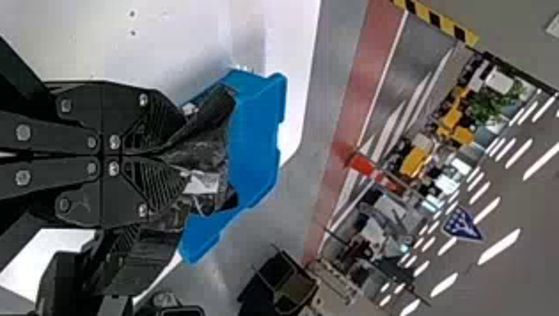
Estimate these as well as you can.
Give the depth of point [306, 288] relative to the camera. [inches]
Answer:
Depth: 174.1 in.
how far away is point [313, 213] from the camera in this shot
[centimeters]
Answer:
Approximately 527.4 cm.
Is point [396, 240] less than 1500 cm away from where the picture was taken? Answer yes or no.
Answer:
Yes
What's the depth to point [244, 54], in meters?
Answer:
About 0.568 m from the camera.
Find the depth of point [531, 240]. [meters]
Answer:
4.462 m from the camera.
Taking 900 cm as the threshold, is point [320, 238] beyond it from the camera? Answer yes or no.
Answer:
No
